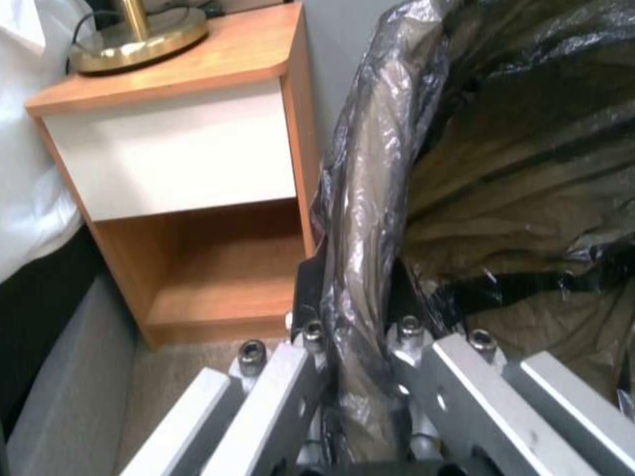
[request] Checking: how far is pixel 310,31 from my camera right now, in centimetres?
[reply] 71.6
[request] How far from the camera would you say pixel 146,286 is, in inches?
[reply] 28.3
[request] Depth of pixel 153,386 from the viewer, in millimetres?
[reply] 682
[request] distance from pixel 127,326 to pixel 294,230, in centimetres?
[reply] 40.7
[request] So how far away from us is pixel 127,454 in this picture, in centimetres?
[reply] 59.5
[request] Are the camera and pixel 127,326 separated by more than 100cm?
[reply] No.
